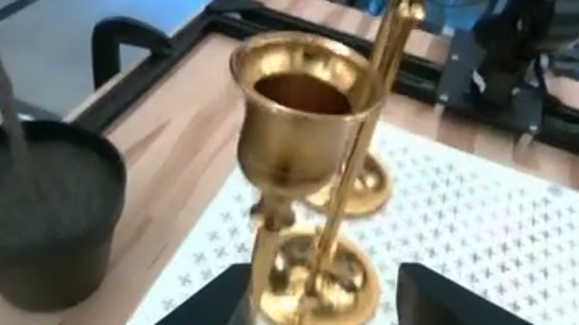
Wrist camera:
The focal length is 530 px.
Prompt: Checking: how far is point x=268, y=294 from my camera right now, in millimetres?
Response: 260

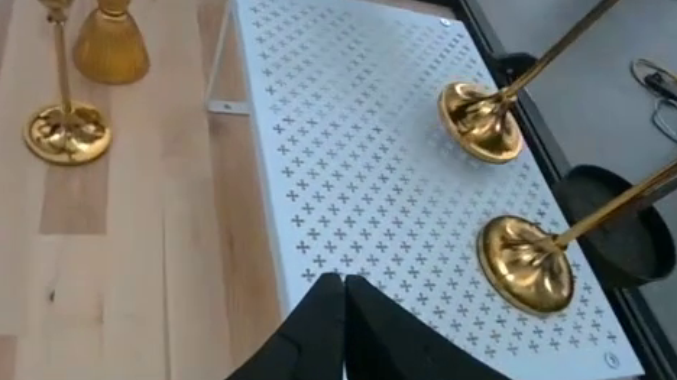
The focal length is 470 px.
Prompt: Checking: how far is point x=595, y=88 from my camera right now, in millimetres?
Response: 2977

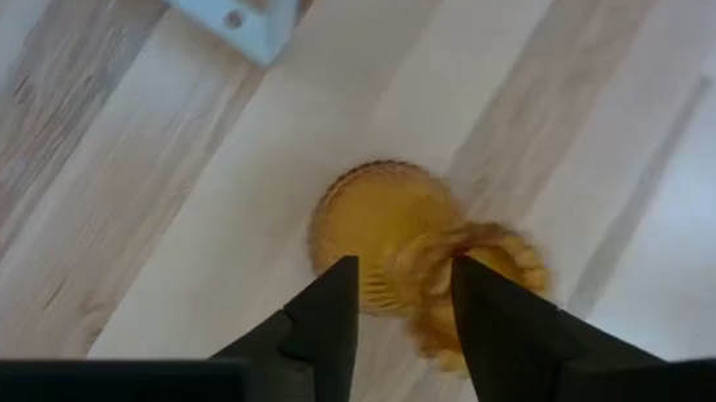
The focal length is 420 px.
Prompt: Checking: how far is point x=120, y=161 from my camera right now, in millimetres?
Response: 173

